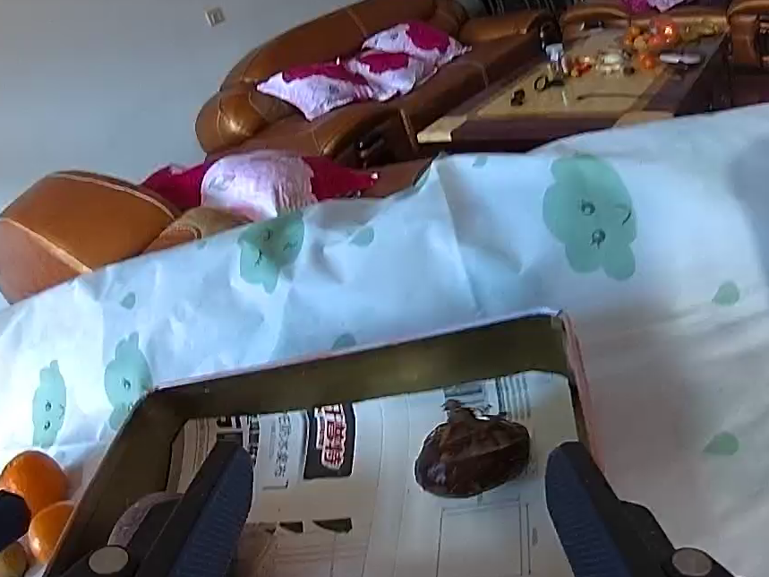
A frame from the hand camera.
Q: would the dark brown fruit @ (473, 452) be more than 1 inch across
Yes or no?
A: yes
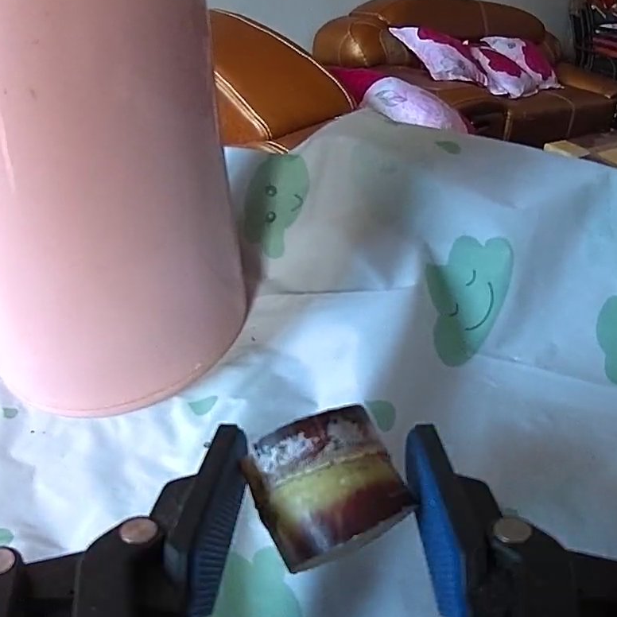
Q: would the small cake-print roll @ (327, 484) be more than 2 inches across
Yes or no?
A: no
